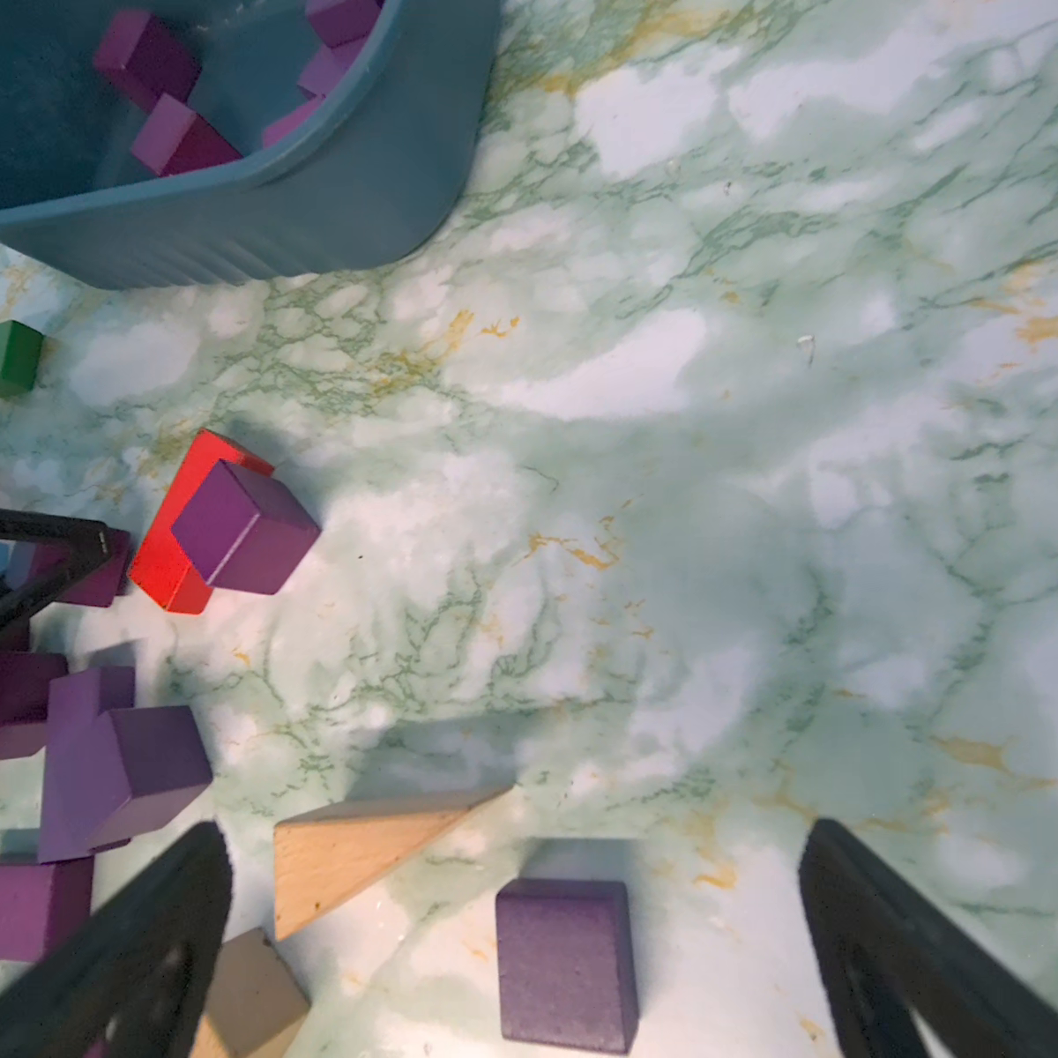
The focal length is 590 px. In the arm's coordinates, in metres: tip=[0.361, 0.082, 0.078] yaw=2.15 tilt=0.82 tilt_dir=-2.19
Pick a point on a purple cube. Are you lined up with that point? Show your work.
Purple cube: at (562, 923)
Where the gripper would land if lowered straight down: (595, 796)
Gap right in the picture ≈ -0.006 m
Gap up in the picture ≈ -0.025 m
Picture right, in the arm's axes = (cos(yaw), sin(yaw)) = (cos(2.15), sin(2.15)) = (-0.547, 0.837)
Picture up, in the arm's axes = (-sin(yaw), cos(yaw)) = (-0.837, -0.547)
Move = gap right * picture right + gap up * picture up = -0.006 * (-0.547, 0.837) + (-0.025) * (-0.837, -0.547) = (0.024, 0.009) m
New position = tip + move = (0.361, 0.082) + (0.024, 0.009) = (0.385, 0.091) m
Length of the move = sqrt(0.024^2 + 0.009^2) = 0.026 m
Lined up (within 0.02 m)? 0.026 >= 0.02, so no
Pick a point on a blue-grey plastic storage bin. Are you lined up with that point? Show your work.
Blue-grey plastic storage bin: at (333, 200)
Where the gripper would land if lowered straight down: (595, 796)
Gap right in the picture ≈ -0.065 m
Gap up in the picture ≈ 0.160 m
Picture right, in the arm's axes = (cos(yaw), sin(yaw)) = (cos(2.15), sin(2.15)) = (-0.547, 0.837)
Picture up, in the arm's axes = (-sin(yaw), cos(yaw)) = (-0.837, -0.547)
Move = gap right * picture right + gap up * picture up = -0.065 * (-0.547, 0.837) + 0.160 * (-0.837, -0.547) = (-0.098, -0.142) m
New position = tip + move = (0.361, 0.082) + (-0.098, -0.142) = (0.263, -0.060) m
Length of the move = sqrt((-0.098)^2 + (-0.142)^2) = 0.173 m
Lined up (within 0.02 m)? 0.173 >= 0.02, so no
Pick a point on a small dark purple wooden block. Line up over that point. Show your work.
Small dark purple wooden block: at (145, 60)
Where the gripper would land if lowered straight down: (595, 796)
Gap right in the picture ≈ -0.198 m
Gap up in the picture ≈ 0.292 m
Picture right, in the arm's axes = (cos(yaw), sin(yaw)) = (cos(2.15), sin(2.15)) = (-0.547, 0.837)
Picture up, in the arm's axes = (-sin(yaw), cos(yaw)) = (-0.837, -0.547)
Move = gap right * picture right + gap up * picture up = -0.198 * (-0.547, 0.837) + 0.292 * (-0.837, -0.547) = (-0.136, -0.325) m
New position = tip + move = (0.361, 0.082) + (-0.136, -0.325) = (0.225, -0.243) m
Length of the move = sqrt((-0.136)^2 + (-0.325)^2) = 0.352 m
Lined up already (within 0.02 m)? 0.352 >= 0.02, so no
